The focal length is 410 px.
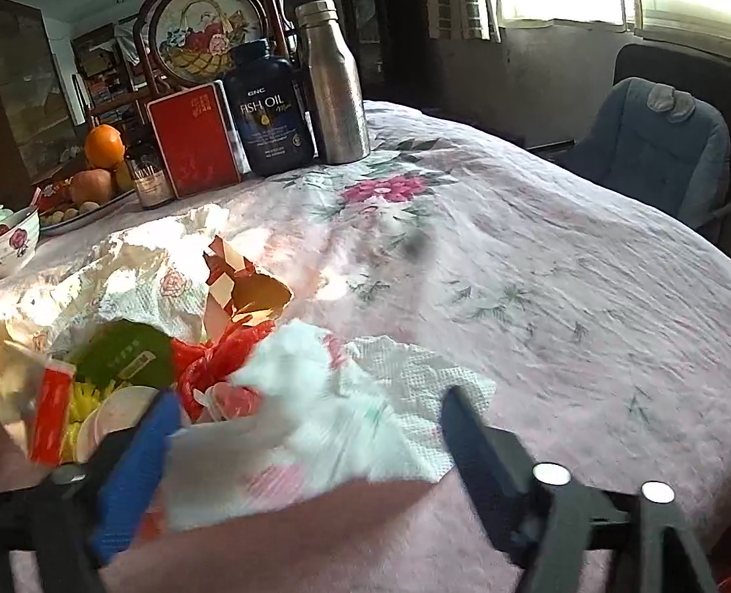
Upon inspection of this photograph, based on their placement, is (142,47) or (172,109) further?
(142,47)

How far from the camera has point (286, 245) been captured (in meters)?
0.327

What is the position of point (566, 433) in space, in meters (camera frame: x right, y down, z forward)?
(0.086, 0.057, 0.149)

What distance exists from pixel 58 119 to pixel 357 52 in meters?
2.454

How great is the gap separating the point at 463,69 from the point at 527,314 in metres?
1.636

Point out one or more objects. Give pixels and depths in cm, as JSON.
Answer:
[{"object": "pink quilted tabletop", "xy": [541, 299], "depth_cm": 22.6}, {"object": "white crumpled paper napkin", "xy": [310, 418], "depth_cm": 11.7}]

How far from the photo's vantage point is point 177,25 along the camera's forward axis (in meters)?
0.532

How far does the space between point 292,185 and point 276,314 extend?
23.9 centimetres

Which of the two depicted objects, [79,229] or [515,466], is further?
[79,229]

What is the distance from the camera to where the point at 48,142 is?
2059mm

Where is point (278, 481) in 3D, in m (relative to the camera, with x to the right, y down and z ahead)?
(-0.023, 0.051, 0.102)

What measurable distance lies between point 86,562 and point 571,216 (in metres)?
0.341

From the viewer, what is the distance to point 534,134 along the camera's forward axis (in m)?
1.289

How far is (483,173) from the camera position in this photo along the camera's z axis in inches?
14.90

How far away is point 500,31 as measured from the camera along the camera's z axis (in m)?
1.194

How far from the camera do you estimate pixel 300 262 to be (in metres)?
0.299

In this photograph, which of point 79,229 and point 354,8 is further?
point 354,8

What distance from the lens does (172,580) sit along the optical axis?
112 mm
